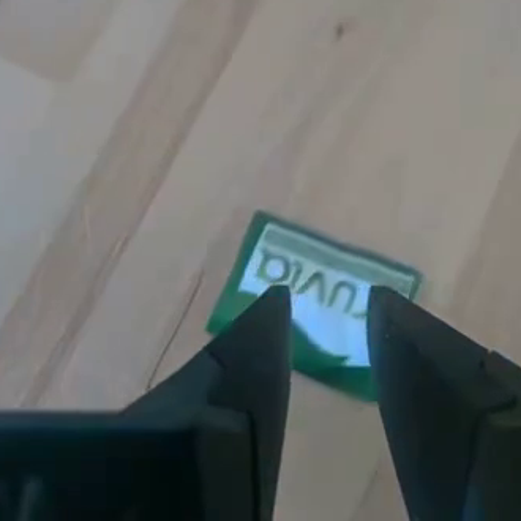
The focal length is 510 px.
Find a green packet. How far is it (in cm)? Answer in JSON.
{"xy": [330, 270], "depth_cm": 15.2}
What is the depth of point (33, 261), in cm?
16.2
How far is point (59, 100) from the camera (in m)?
0.174
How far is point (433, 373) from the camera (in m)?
0.073
